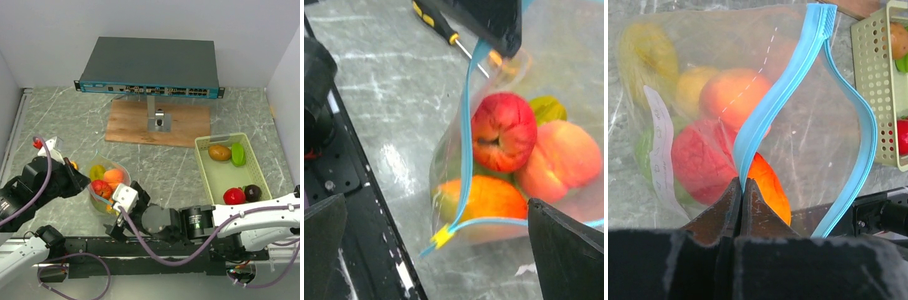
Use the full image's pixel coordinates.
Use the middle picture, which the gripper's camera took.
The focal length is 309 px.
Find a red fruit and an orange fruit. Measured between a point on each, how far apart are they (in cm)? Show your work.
Red fruit: pixel (504, 132), depth ≈ 25.8 cm
Orange fruit: pixel (484, 198), depth ≈ 26.6 cm
Difference in the image plane ≈ 5.9 cm
Depth difference = 26.6 - 25.8 = 0.8 cm
Distance = √(difference in the image plane² + depth difference²) = √(5.9² + 0.8²) = 6.0 cm
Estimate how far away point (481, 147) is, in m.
0.272
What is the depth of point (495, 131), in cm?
26.2
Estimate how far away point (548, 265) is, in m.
0.118
